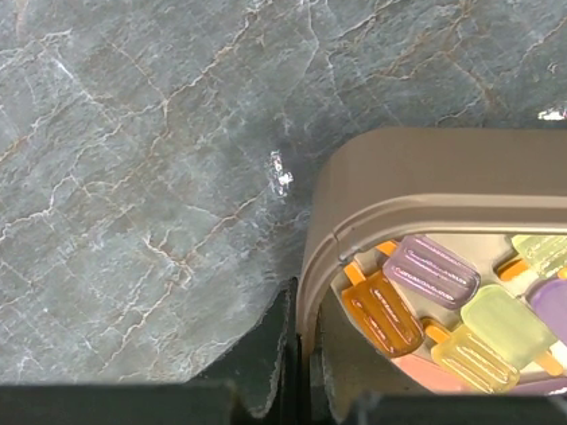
Relative to the camera, is the spot at pixel <20, 129> nearer than the spot at pixel <463, 172>?

No.

From the camera, how far is the spot at pixel <179, 237>?

7 inches.

Is the spot at pixel <51, 179> further away from the camera than the spot at pixel <387, 22>?

Yes.

For this image, determine the depth of the spot at pixel <306, 85>.

7 inches.

Depth reading at the spot at pixel <166, 135>?

7 inches.

how far between the spot at pixel <20, 129> and the spot at pixel <463, 172>

6 inches.

